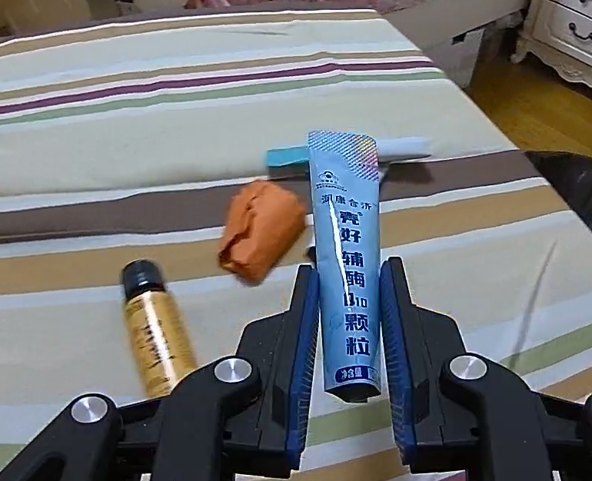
depth margin pixel (x=38, y=383) over pixel (x=283, y=324)	3.1 inches
depth of pixel (x=87, y=2)	29.9 inches
pixel (x=356, y=198) camera depth	5.4 inches
closer: pixel (x=284, y=448) or pixel (x=267, y=231)	pixel (x=284, y=448)
measured distance pixel (x=267, y=231) to pixel (x=284, y=448)	6.4 inches
pixel (x=38, y=223) range from camera	9.2 inches
